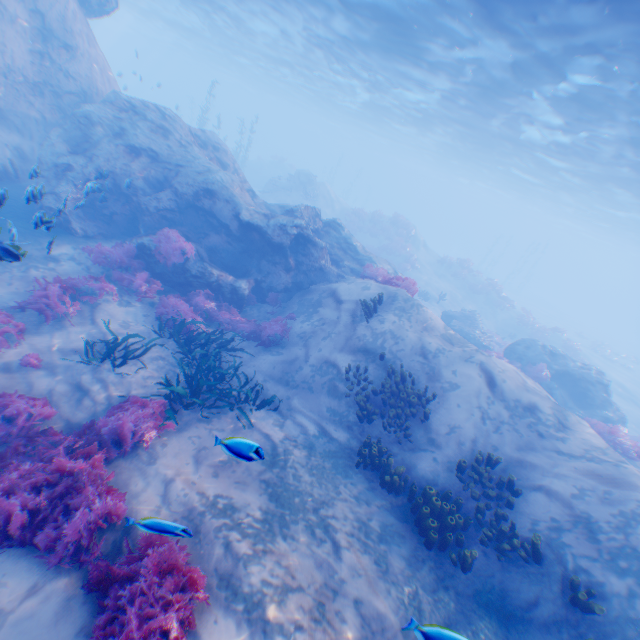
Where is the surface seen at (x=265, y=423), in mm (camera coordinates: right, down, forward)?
(-1422, 2701, 8352)

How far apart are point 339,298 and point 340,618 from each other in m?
9.16

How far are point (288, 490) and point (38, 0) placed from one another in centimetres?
2100

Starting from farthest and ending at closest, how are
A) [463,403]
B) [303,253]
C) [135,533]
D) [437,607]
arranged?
[303,253] → [463,403] → [437,607] → [135,533]

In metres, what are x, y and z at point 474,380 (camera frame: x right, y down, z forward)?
(4.44, 1.74, 9.20)

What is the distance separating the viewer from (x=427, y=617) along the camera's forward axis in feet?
16.5

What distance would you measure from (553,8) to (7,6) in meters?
19.6

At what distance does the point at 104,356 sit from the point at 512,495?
10.2 m

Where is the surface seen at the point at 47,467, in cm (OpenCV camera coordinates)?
(-440, 238, 517)

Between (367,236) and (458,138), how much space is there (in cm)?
1226

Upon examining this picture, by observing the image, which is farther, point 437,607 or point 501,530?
point 501,530

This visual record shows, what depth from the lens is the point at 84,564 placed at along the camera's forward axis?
4.30 m

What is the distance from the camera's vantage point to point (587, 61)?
11.5 metres

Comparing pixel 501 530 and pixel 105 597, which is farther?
pixel 501 530

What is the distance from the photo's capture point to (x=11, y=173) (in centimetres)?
1192

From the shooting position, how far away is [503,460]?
769 centimetres

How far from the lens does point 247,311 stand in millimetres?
12578

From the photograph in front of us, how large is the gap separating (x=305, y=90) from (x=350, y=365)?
42.3 metres

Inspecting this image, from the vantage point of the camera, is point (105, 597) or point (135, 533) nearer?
point (105, 597)

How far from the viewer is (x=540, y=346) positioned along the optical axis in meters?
17.4

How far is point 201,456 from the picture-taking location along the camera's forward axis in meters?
6.85

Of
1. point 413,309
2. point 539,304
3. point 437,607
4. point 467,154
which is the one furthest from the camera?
point 539,304

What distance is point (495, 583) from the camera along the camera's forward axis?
5812 mm
